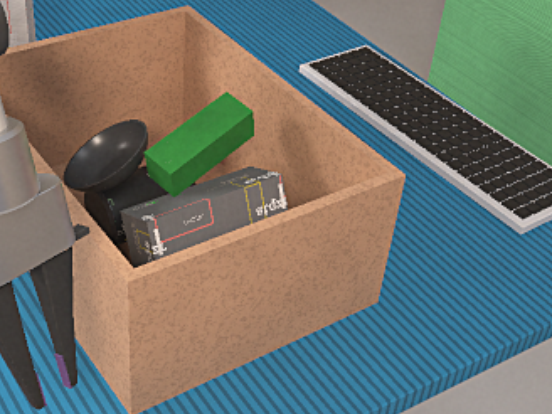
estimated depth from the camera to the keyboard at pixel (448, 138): 122 centimeters.
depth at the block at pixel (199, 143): 92 centimeters.
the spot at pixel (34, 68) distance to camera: 102 centimeters.
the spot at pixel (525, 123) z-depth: 233 centimeters.
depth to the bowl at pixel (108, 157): 100 centimeters.
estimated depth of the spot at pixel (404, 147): 121 centimeters.
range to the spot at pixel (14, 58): 100 centimeters.
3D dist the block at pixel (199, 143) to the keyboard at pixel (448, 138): 42 centimeters.
